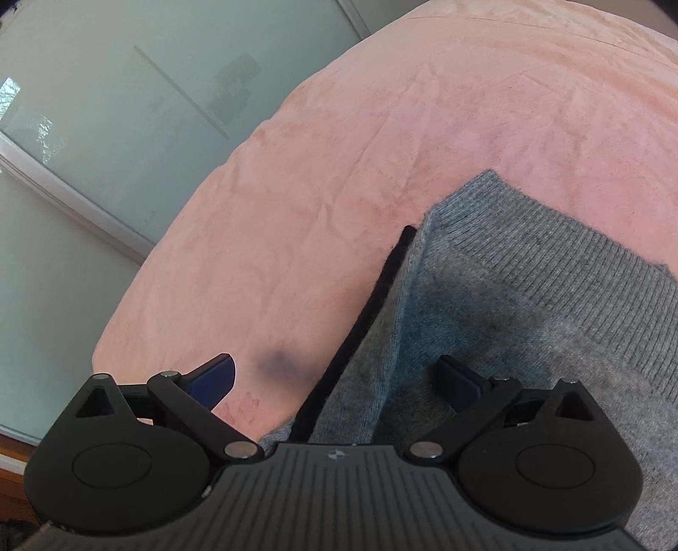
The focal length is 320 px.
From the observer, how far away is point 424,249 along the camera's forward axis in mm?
182

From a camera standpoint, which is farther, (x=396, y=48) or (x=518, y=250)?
(x=396, y=48)

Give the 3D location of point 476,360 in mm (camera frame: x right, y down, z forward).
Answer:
(70, 38, 146)

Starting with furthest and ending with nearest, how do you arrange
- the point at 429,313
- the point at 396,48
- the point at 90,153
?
the point at 90,153 → the point at 396,48 → the point at 429,313

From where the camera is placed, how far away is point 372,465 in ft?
0.177

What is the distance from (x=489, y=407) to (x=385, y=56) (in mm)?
442

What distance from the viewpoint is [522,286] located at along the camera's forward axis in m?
0.149

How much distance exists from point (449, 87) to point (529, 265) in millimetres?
220

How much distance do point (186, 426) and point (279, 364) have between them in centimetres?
16.2

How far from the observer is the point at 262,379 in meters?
0.225

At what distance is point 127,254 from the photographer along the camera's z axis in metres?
0.587

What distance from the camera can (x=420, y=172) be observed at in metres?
0.235

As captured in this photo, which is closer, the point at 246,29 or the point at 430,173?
the point at 430,173

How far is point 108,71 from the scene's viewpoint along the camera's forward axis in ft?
1.183

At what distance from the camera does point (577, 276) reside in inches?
5.31

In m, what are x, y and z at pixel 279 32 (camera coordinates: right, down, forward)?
(-0.130, -0.559, 0.525)

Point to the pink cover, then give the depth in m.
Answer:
(381,148), 0.266 m

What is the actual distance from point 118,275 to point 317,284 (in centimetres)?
61.2
